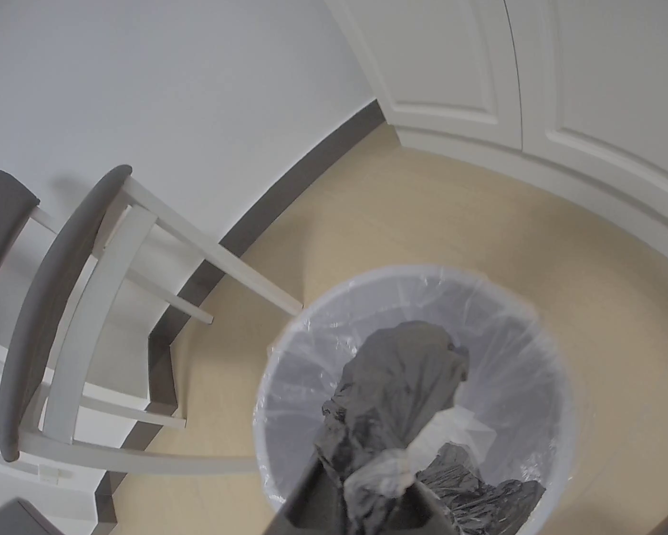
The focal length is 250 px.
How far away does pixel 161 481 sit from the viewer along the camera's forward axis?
1.658 feet

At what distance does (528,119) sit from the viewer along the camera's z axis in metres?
0.325

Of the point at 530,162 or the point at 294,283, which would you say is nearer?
the point at 530,162

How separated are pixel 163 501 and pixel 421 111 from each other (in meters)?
1.296

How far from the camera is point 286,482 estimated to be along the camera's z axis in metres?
0.149

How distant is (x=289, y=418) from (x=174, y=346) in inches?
33.20

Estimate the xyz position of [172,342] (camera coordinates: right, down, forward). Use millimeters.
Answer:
(-626, 265, 827)

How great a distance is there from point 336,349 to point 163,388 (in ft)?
2.477

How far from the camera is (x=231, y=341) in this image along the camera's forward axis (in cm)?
63.8

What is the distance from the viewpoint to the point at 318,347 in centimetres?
21.5

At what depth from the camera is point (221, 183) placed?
71.3 centimetres

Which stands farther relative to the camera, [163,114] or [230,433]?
[163,114]

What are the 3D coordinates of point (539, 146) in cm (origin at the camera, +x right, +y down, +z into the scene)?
(36.0, -23.4, 34.1)

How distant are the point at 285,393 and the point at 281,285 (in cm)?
46.3

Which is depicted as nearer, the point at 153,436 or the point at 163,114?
the point at 163,114

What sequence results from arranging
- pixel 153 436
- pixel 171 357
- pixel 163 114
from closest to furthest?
pixel 163 114 < pixel 153 436 < pixel 171 357

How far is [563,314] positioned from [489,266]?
15.1cm

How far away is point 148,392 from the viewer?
582 mm

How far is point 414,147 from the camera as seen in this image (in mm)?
691

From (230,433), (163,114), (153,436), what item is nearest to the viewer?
(230,433)

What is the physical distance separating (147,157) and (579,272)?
99.5 cm

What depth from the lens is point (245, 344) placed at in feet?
1.976

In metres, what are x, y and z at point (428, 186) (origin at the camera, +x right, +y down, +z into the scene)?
(0.227, -0.204, 0.578)
